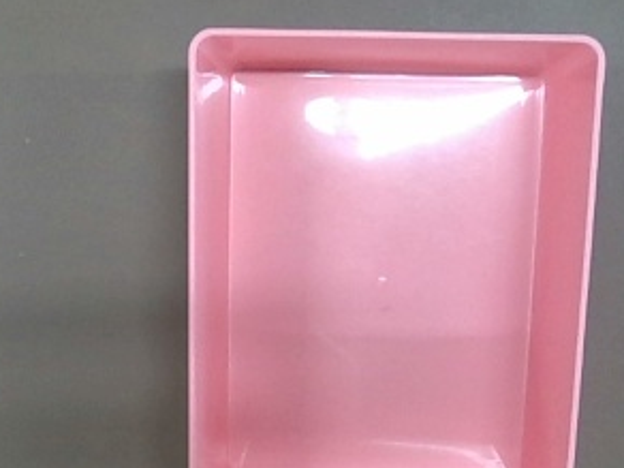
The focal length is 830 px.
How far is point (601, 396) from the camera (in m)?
0.606
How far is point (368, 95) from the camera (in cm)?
57.7
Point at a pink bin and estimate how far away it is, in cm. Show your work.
Pixel: (580, 278)
Edges: (190, 289), (587, 298)
Size in pixels = sqrt((587 - 190)**2 + (298 - 289)**2) = 397 px
Real size ~ 24.6 cm
Depth = focal length * real size / size in pixels = 830 * 24.6 / 397 = 51.4 cm
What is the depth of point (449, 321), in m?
0.601
